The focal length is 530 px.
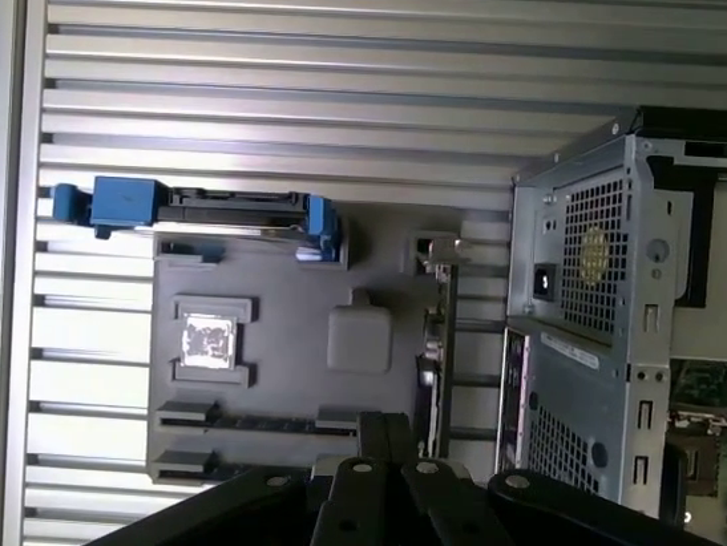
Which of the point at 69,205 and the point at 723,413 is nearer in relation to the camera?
the point at 69,205

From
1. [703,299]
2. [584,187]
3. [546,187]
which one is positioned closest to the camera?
[703,299]

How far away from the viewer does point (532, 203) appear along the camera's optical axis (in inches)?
14.42

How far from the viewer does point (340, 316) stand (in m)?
0.23

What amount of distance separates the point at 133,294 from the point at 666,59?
416 mm

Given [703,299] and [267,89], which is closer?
[703,299]

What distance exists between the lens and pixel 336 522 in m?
0.09

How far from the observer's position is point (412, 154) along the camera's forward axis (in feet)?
1.23

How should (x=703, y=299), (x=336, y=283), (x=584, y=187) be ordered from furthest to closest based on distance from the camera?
(x=336, y=283)
(x=584, y=187)
(x=703, y=299)

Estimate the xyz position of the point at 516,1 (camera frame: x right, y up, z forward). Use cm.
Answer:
(10.8, 19.2, 37.2)

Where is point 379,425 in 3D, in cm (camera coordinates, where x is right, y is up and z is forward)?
(0.4, -4.3, 15.0)

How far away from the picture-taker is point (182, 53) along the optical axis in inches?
14.65

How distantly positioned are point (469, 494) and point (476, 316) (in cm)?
28.4

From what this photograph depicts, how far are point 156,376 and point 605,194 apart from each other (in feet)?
1.02

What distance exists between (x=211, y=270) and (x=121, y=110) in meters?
0.14

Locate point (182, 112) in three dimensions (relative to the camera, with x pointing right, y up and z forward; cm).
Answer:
(-13.1, 11.6, 37.3)

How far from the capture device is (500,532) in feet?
0.29

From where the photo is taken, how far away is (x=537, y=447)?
0.983 ft

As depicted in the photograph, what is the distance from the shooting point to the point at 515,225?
1.211 feet

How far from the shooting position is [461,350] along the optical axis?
0.38 metres

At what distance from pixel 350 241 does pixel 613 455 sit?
8.38 inches

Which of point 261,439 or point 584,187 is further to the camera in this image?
point 261,439

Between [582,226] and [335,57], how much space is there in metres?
0.21
